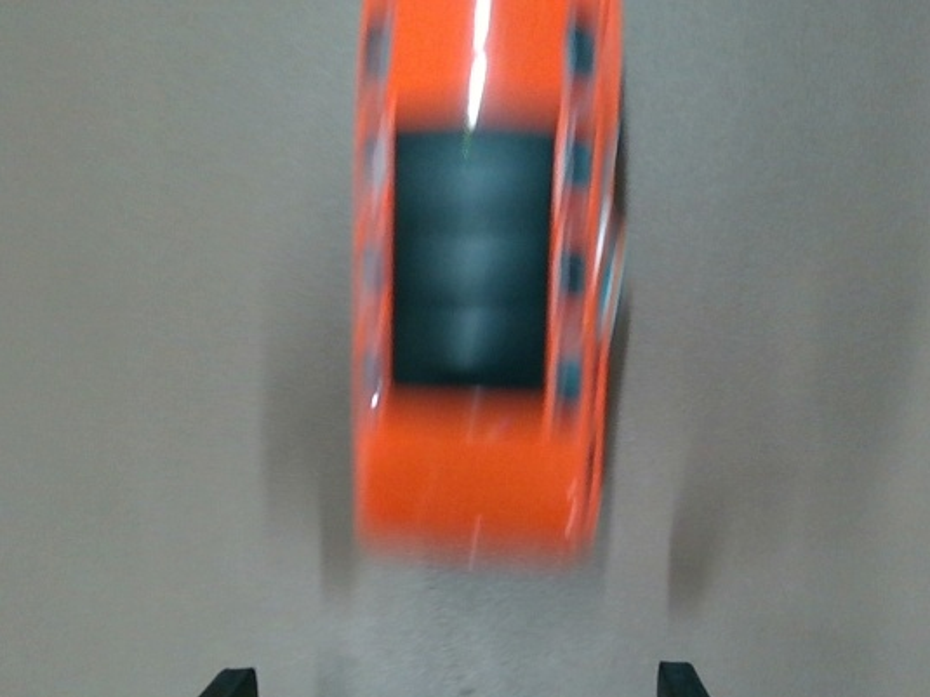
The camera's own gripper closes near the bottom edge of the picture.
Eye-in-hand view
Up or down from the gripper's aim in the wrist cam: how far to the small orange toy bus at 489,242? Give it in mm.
99 mm up
